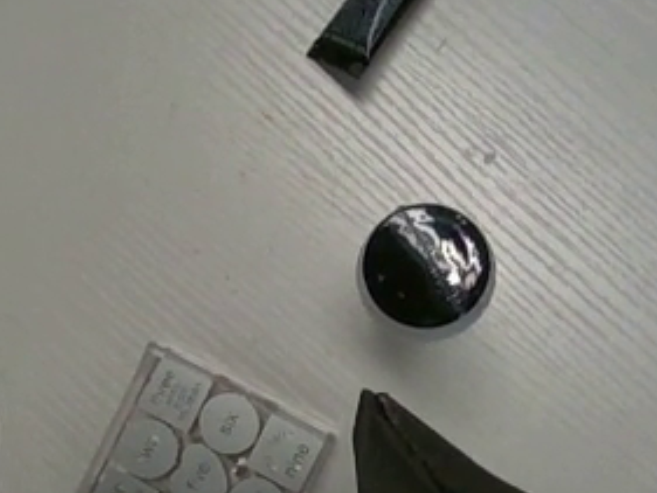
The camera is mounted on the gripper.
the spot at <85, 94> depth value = 32.6 centimetres
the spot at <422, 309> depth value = 21.8 centimetres
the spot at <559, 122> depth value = 31.0 centimetres
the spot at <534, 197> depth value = 30.7 centimetres
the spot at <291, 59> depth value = 32.0 centimetres
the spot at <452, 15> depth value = 31.7 centimetres
